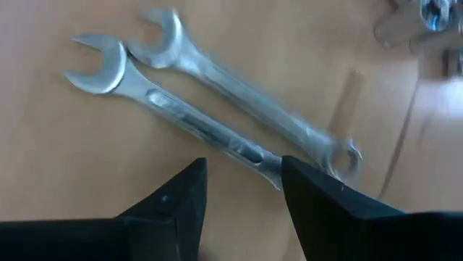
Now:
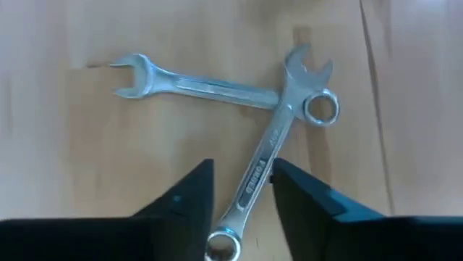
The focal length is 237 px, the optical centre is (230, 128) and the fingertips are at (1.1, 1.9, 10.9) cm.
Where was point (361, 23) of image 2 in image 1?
[408, 102]
